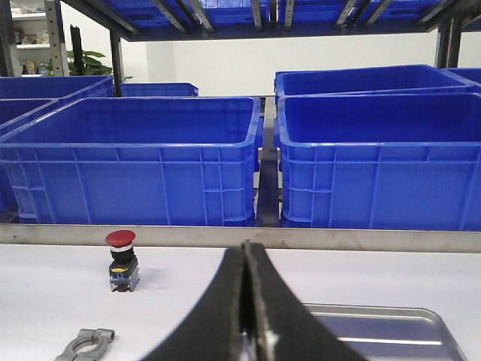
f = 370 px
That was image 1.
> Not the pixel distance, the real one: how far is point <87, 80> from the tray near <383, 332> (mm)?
1086
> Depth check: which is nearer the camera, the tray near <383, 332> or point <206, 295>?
point <206, 295>
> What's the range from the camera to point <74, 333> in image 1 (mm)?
426
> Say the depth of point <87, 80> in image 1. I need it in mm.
1165
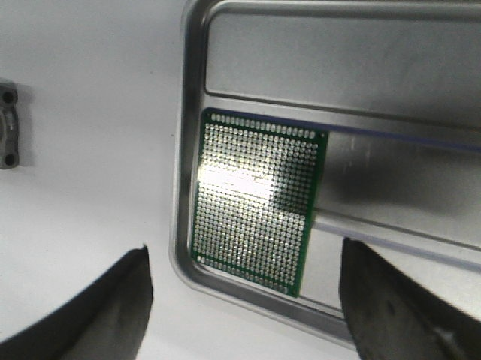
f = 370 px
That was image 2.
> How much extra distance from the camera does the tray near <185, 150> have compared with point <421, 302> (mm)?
105
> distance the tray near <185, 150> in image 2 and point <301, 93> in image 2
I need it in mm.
64
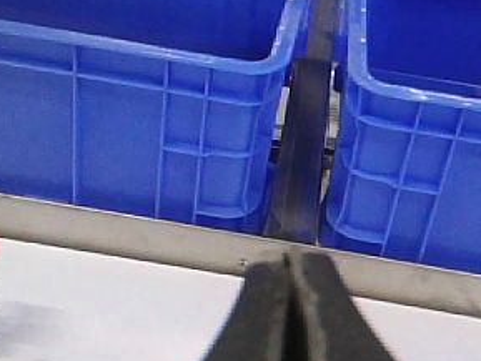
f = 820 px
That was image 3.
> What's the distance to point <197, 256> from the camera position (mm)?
635
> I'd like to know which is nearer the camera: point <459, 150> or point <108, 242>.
point <459, 150>
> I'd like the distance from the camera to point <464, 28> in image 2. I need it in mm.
127
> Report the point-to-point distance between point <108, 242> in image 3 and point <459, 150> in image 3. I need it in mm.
273
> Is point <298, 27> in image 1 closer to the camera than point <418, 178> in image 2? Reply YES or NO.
NO
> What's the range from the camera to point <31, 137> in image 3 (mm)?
608
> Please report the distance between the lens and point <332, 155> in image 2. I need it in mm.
155
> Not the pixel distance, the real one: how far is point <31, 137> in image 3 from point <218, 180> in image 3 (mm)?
141
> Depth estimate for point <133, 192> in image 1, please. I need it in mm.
607
